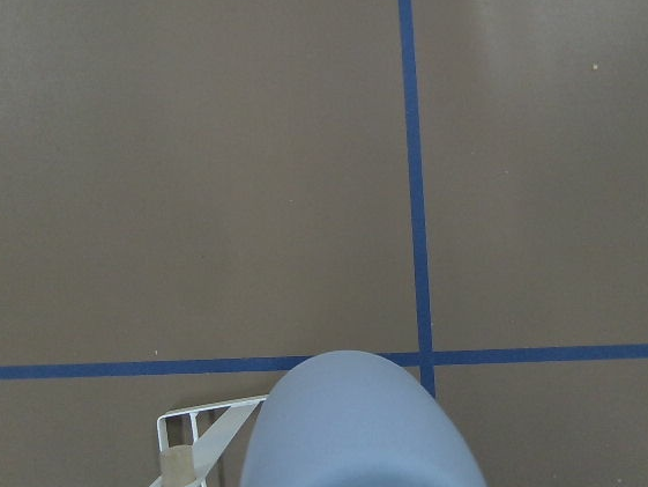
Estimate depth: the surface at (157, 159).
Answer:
41.0 cm.
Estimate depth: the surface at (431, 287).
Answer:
39.1 cm.
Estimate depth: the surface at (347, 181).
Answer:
40.1 cm.
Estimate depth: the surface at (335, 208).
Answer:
40.0 cm.
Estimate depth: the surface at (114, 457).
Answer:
39.4 cm.
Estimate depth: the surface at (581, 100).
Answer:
39.6 cm.
